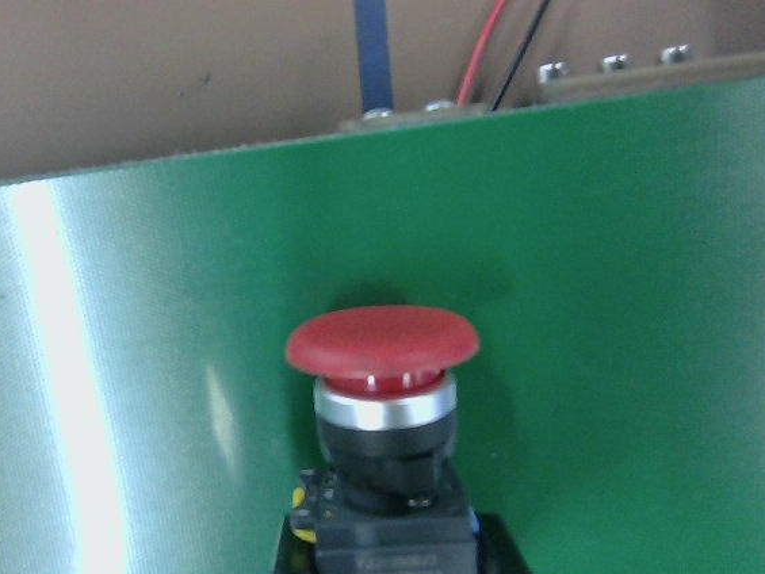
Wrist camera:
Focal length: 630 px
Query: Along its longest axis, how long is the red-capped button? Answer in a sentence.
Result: Tip to tip, the red-capped button measures about 0.04 metres.
